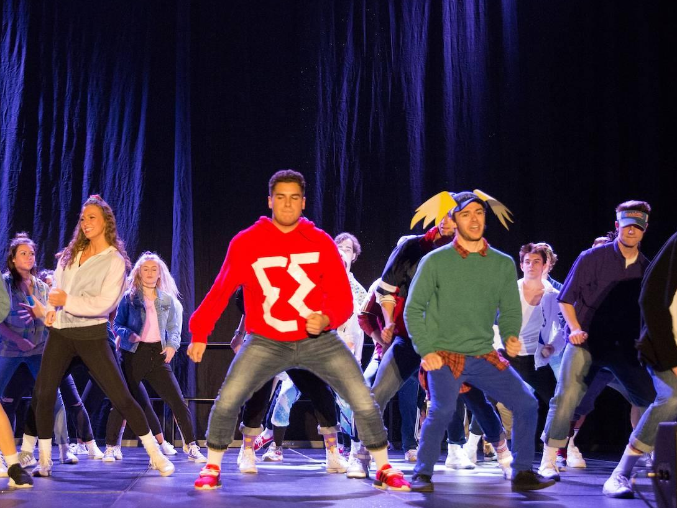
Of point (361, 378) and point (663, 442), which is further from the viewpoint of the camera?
point (361, 378)

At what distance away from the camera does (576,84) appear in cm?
1006

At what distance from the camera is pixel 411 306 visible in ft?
16.4

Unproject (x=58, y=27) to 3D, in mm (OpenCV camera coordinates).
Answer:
(-3006, -2443, 9571)

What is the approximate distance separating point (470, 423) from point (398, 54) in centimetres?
422

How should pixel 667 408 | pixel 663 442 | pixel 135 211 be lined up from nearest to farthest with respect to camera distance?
pixel 663 442, pixel 667 408, pixel 135 211

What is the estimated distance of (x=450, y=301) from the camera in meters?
4.95

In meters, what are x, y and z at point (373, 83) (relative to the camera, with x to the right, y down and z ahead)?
(0.35, -1.81, 9.83)

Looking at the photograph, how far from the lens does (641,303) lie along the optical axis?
477cm

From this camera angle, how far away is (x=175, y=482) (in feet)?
17.2

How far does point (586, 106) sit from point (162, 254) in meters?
4.76

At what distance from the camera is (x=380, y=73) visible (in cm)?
983

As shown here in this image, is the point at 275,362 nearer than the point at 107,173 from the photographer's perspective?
Yes

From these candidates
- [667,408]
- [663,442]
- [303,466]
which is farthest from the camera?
[303,466]

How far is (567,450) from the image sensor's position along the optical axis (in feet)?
25.6

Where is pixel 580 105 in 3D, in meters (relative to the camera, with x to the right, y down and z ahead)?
(2.53, -1.56, 10.06)

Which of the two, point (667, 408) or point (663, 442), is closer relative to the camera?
point (663, 442)

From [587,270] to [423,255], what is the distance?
1.11 m

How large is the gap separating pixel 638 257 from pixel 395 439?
14.2ft

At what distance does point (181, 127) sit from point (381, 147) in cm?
213

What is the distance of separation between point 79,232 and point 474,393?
8.93 ft

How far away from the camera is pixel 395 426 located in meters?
10.0

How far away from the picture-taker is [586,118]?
10.1 metres
